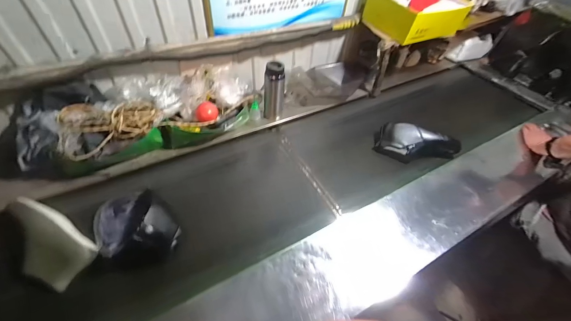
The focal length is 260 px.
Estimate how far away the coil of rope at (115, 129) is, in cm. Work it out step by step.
Edge pixels: (58, 122), (162, 116)
Physical size ≈ 34.5 cm
Size in the image = √((162 − 58)² + (122 − 116)²) = 104 px
Distance = focal length × physical size ÷ size in the image = 260 × 34.5 ÷ 104 = 86.2 cm
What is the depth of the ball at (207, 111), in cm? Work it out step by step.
Edge pixels: (195, 111), (219, 111)
Physical size ≈ 9.2 cm
Size in the image = 219 − 195 = 24 px
Distance = focal length × physical size ÷ size in the image = 260 × 9.2 ÷ 24 = 99.7 cm
